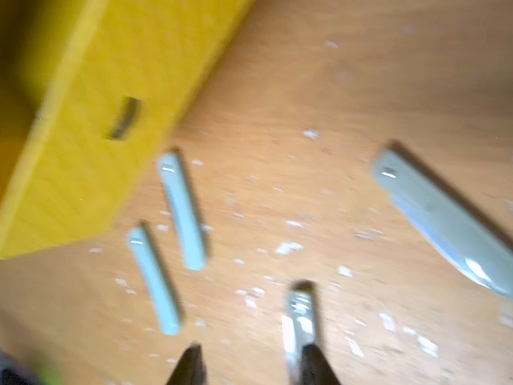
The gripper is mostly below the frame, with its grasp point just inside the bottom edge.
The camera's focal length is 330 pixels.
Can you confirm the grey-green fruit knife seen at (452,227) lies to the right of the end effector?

Yes.

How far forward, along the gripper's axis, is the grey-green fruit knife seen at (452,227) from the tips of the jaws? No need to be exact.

9 centimetres in the pointing direction.

